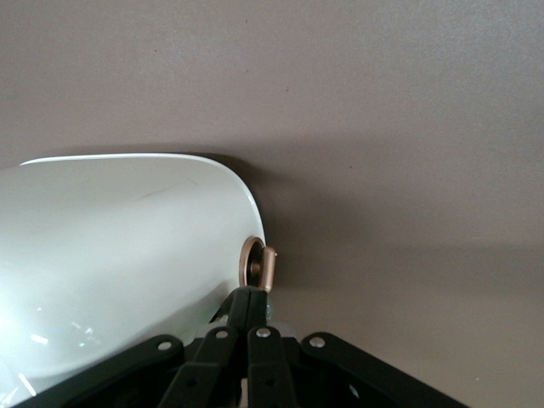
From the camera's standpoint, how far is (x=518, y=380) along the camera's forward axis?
222mm

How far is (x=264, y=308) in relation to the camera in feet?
0.47

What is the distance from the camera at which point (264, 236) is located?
0.22 m

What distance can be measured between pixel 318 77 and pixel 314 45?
18mm

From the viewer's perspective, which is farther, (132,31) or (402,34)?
(132,31)

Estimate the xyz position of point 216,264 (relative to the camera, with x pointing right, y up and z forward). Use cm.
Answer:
(-2.9, -2.9, 16.1)

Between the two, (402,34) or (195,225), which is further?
(402,34)

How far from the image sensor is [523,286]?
203 mm

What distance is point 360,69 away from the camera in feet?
0.62

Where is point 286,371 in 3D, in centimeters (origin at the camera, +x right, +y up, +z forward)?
(0.3, -4.5, 8.8)

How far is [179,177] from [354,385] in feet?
0.45

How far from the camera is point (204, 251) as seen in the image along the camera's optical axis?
0.16 metres

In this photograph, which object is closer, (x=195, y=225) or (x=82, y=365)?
(x=82, y=365)

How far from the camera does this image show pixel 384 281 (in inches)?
8.91

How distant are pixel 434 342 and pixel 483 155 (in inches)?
5.24

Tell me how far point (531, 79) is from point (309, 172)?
12.8cm

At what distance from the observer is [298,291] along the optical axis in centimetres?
24.7

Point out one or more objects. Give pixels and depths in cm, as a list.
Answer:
- toaster button (260, 268): 20.0 cm
